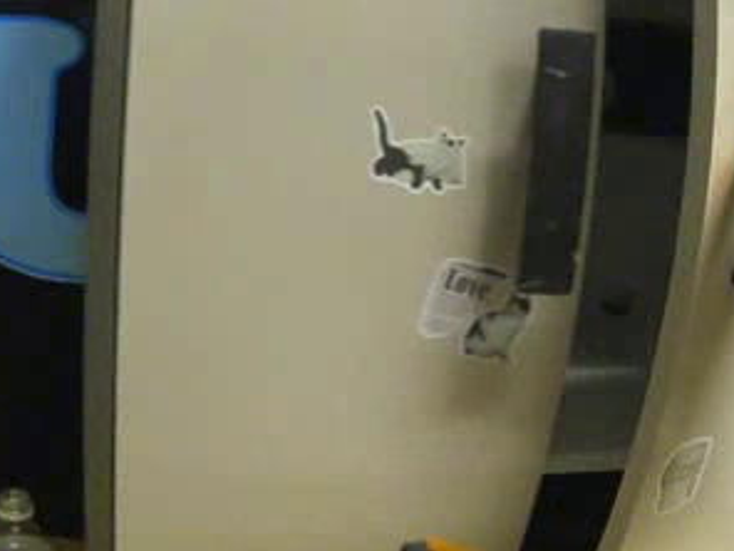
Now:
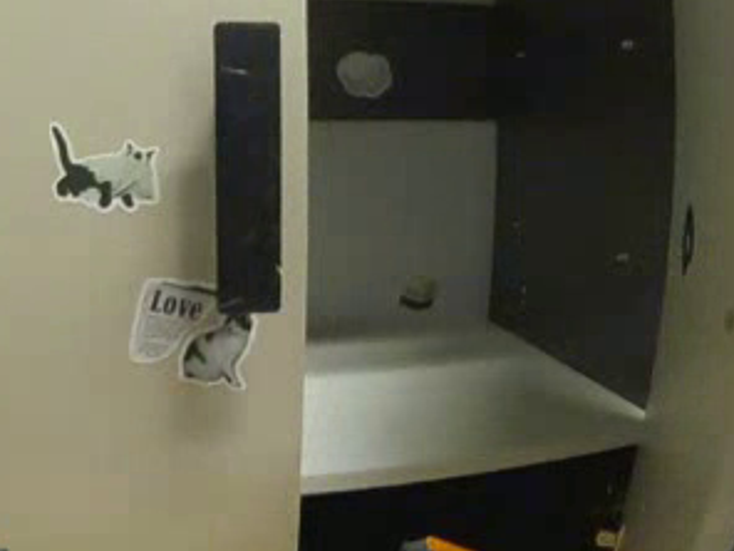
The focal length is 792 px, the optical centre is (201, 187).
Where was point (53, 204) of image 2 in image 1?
[367, 182]
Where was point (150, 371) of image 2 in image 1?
[434, 345]
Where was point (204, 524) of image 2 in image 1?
[449, 496]
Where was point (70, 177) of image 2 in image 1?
[387, 158]
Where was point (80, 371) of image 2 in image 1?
[368, 342]
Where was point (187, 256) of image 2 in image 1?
[489, 240]
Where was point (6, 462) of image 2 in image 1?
[279, 427]
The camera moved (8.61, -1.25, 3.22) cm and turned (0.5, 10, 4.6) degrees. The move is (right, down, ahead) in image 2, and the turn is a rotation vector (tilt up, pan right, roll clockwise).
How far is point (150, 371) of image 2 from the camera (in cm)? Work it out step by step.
Match in image 1: (434, 345)
Lens distortion: too large to triangulate
Depth ≈ 39.4 cm
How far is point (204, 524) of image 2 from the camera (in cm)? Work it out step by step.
Match in image 1: (449, 496)
Lens distortion: too large to triangulate
Depth ≈ 40.9 cm
